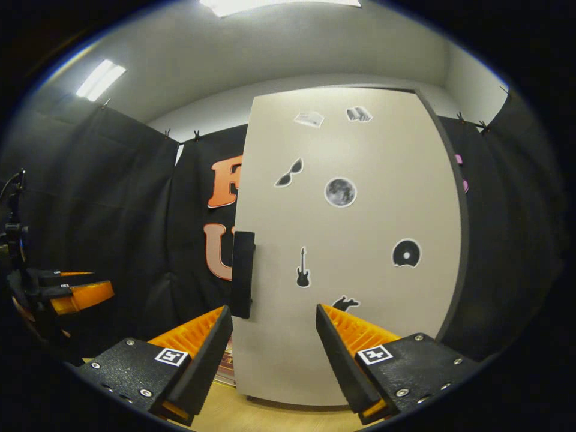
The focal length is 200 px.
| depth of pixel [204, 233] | 106.2 cm |
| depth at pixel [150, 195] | 97.2 cm |
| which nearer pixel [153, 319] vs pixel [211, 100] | pixel [153, 319] |
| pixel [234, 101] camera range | 183.9 cm |
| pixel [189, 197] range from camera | 111.2 cm |
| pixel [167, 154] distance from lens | 113.9 cm |
